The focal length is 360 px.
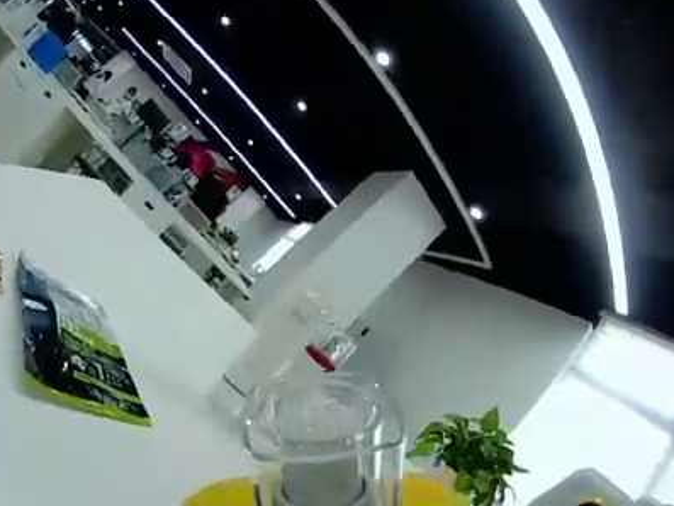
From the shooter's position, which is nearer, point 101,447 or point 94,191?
point 101,447

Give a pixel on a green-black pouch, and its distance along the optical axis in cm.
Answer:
[77, 343], 20.9 cm

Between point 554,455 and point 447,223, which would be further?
point 447,223

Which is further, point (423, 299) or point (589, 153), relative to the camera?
point (423, 299)

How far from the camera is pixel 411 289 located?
4.15 m

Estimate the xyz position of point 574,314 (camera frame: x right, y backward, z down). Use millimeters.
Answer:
(2056, -2569, 447)

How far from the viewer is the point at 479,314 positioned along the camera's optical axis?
128.00 inches

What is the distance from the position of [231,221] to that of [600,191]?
429.9cm

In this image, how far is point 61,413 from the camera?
144mm

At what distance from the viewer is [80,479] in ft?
0.38

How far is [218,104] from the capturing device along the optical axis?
203.96 inches

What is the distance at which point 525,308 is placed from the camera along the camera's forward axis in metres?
2.98

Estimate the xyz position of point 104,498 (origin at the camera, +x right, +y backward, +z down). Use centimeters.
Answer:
(-11.8, -11.9, 11.8)

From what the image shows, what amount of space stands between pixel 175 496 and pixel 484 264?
146.89 inches

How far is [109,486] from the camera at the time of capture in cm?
13.0

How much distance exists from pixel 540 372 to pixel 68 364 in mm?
2962

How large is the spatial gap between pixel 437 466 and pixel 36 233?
3.916ft

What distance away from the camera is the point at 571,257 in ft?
8.11
